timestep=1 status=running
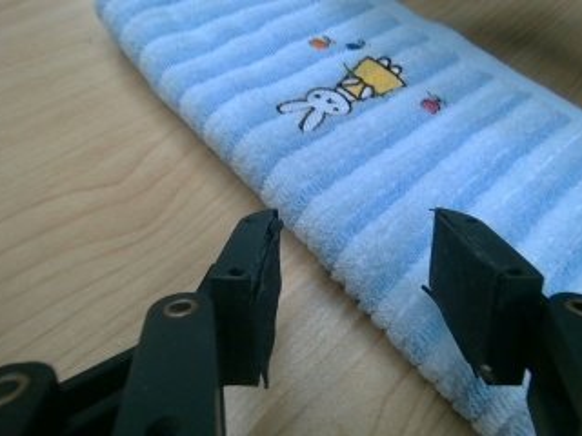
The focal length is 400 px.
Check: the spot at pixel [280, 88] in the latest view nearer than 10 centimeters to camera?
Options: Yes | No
No
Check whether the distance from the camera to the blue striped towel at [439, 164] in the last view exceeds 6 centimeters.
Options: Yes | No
Yes
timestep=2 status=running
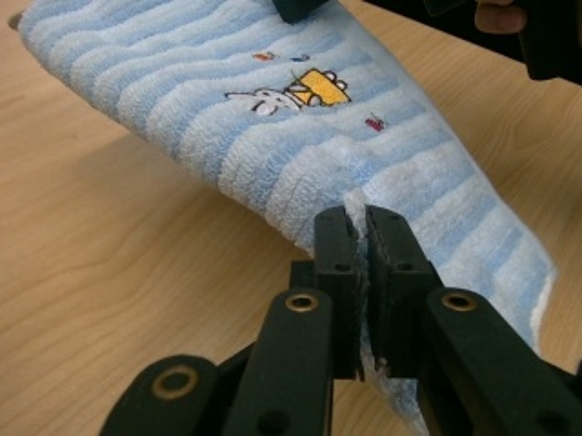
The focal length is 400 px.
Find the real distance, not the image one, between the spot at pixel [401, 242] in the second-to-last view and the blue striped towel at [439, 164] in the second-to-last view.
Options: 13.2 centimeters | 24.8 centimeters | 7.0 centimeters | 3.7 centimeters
3.7 centimeters
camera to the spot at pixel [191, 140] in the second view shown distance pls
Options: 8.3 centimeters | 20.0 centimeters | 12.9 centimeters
12.9 centimeters
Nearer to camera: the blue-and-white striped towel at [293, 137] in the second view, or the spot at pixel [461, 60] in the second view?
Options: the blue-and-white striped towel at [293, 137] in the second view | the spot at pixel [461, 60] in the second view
the blue-and-white striped towel at [293, 137] in the second view
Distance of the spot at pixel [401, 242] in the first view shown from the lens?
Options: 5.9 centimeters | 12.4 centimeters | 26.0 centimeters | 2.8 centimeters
12.4 centimeters
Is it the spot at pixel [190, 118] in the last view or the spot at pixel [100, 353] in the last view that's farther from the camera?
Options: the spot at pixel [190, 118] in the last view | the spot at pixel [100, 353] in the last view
the spot at pixel [100, 353] in the last view
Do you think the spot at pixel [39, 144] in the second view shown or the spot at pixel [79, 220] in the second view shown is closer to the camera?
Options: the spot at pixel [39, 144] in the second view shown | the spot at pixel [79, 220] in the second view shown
the spot at pixel [79, 220] in the second view shown
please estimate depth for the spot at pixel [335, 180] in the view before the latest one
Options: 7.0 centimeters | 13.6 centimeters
13.6 centimeters
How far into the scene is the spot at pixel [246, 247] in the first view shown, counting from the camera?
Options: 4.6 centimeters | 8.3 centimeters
8.3 centimeters
